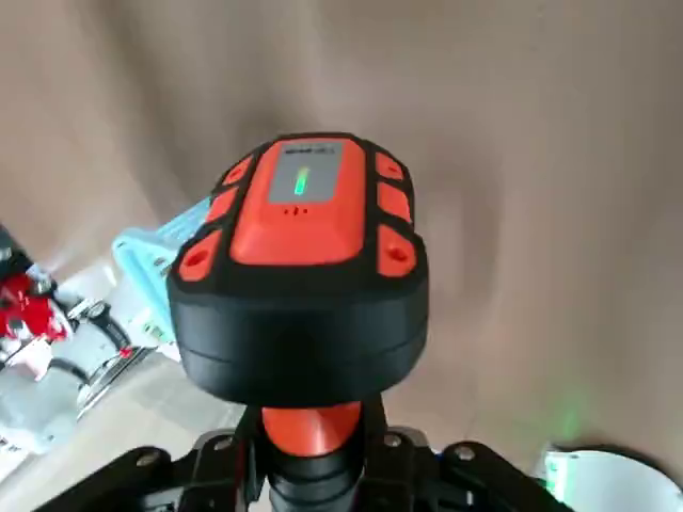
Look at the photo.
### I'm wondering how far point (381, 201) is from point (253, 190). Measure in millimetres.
39 mm

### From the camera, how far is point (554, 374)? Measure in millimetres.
543 mm

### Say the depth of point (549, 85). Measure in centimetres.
33.4 cm

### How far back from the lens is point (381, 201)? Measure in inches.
4.9 in

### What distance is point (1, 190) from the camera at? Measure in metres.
1.084 m

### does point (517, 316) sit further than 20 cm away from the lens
yes

